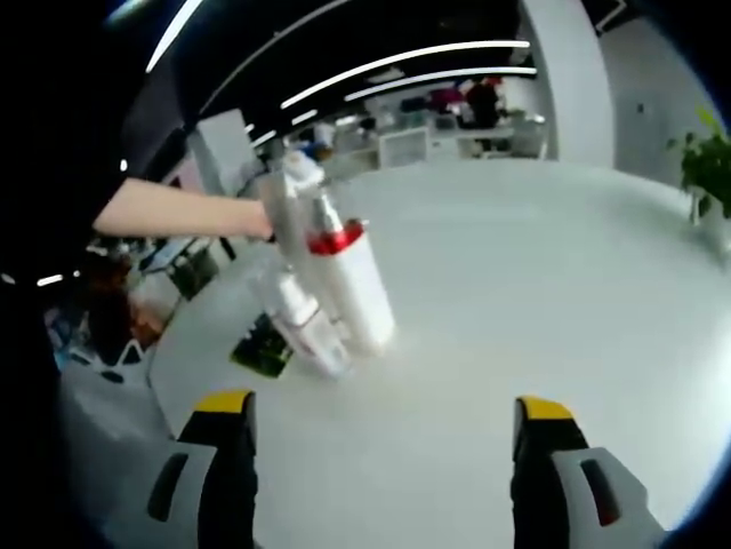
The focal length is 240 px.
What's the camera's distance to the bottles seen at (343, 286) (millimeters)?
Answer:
187
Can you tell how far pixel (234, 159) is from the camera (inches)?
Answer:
126.9
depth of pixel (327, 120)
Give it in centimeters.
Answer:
388.6
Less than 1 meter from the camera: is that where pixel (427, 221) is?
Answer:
Yep.
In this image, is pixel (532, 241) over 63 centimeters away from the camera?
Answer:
Nope.
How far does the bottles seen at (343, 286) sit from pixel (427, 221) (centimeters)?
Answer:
31.5
